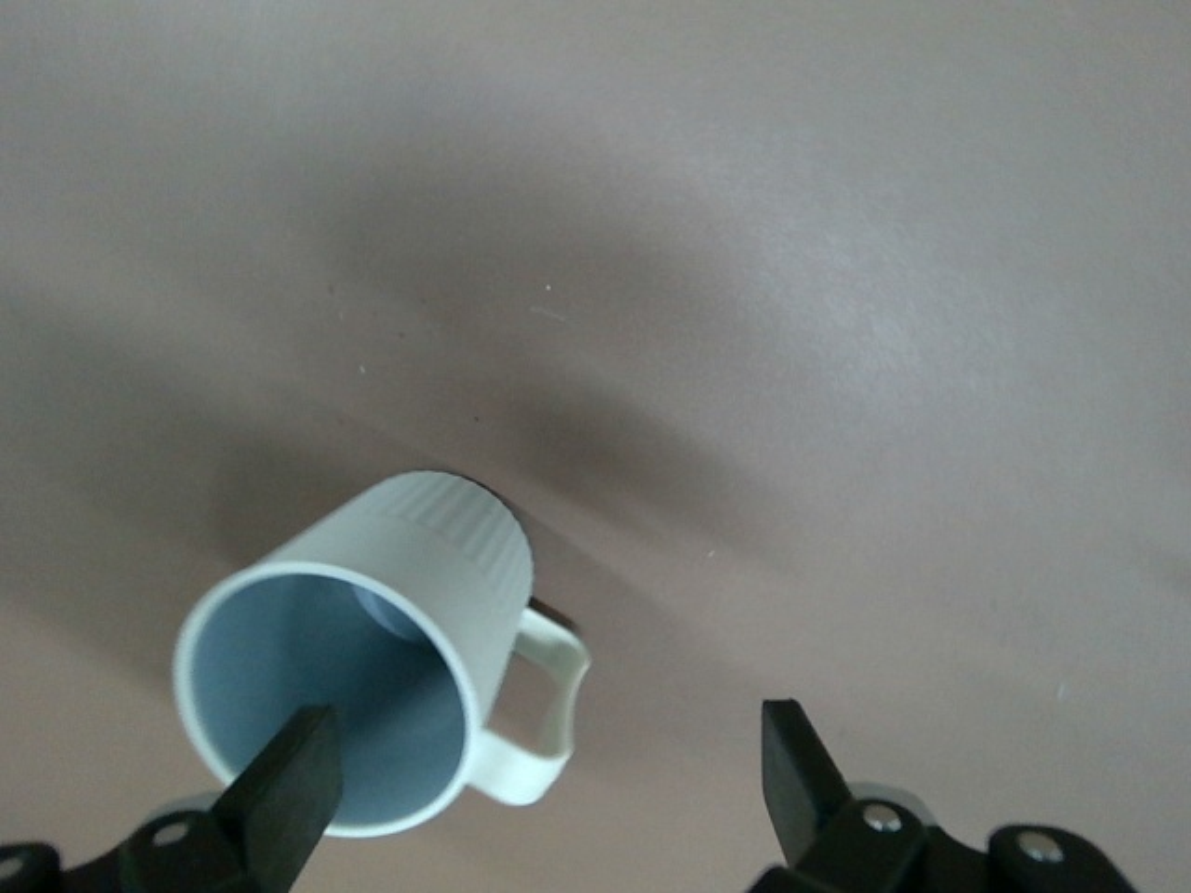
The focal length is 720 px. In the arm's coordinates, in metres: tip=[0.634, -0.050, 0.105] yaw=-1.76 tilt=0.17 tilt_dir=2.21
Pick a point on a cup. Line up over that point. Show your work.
Cup: pixel (386, 640)
Where the gripper would land: (601, 541)
Gap right in the picture ≈ -0.083 m
Gap up in the picture ≈ -0.039 m
Picture right, in the arm's axes = (cos(yaw), sin(yaw)) = (cos(-1.76), sin(-1.76)) = (-0.188, -0.982)
Picture up, in the arm's axes = (-sin(yaw), cos(yaw)) = (0.982, -0.188)
Move = gap right · picture right + gap up · picture up = -0.083 · (-0.188, -0.982) + (-0.039) · (0.982, -0.188) = (-0.023, 0.089) m
Goal = tip + move = (0.634, -0.050) + (-0.023, 0.089) = (0.611, 0.039) m
Length of the move = √((-0.023)² + 0.089²) = 0.092 m
Lined up before moving (within 0.02 m)? 0.092 ≥ 0.02, so no
